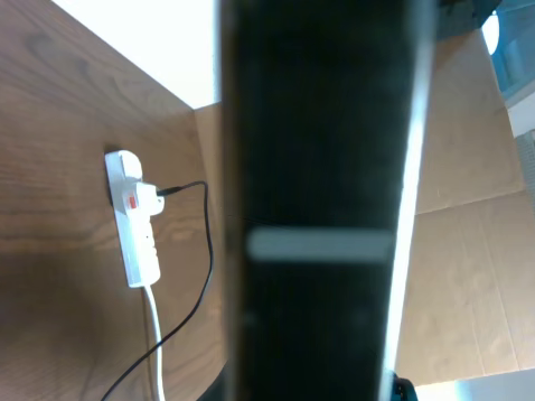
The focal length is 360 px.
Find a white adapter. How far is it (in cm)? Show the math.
Location: (138, 203)
Edges: (128, 151), (153, 282)
Size in the image = sqrt((153 - 128)**2 + (282 - 151)**2) = 133 px
Physical size ~ 20.4 cm
Distance = focal length * physical size / size in the image = 360 * 20.4 / 133 = 55.2 cm
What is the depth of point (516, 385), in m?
2.859
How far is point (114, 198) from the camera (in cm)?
53.5
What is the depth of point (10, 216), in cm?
36.5
